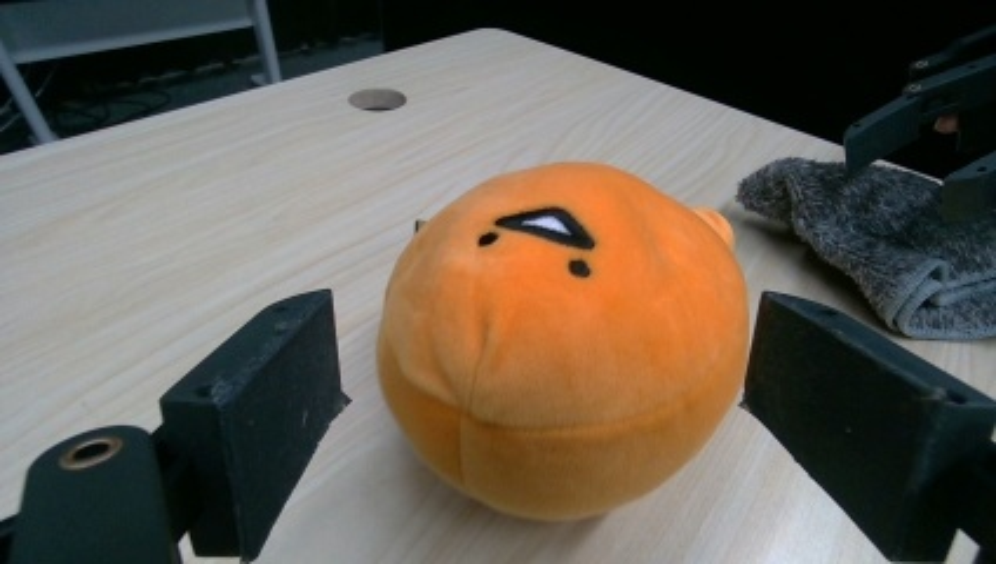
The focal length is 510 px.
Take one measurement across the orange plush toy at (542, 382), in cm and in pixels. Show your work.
Physical size ~ 11.2 cm
Endpoints: (490, 503), (633, 176)
Size in the image = sqrt((633 - 490)**2 + (503 - 176)**2) = 357 px
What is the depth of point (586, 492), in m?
0.135
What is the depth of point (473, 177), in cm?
36.2
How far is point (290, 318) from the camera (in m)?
0.082
